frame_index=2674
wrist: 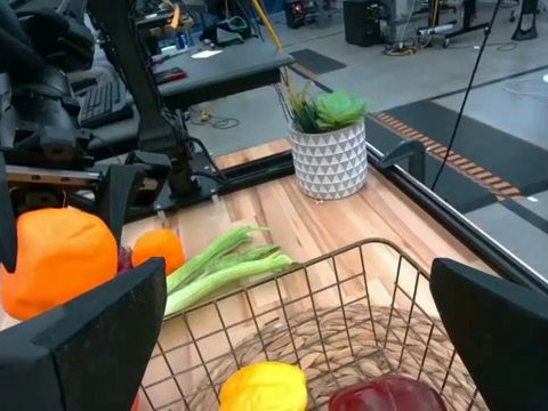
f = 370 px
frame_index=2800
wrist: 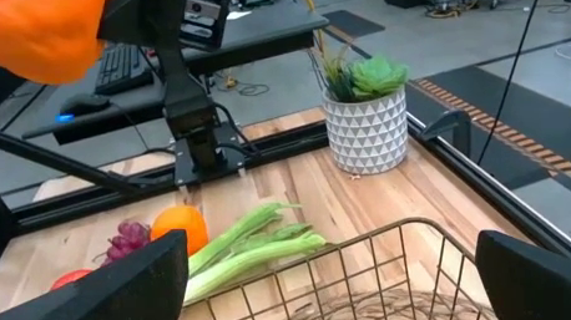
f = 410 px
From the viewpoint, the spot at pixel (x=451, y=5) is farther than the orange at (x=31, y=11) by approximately 4.0 metres.
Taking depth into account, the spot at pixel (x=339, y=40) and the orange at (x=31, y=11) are 4.1 metres apart.
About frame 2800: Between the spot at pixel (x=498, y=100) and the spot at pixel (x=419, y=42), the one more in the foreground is the spot at pixel (x=498, y=100).
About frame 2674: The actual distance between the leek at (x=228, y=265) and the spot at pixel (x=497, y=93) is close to 3.1 metres.
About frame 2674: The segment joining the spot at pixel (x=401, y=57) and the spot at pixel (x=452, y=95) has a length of 1.3 metres.
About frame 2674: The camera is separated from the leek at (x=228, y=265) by 0.5 metres.
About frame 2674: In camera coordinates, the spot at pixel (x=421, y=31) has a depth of 4.2 metres.
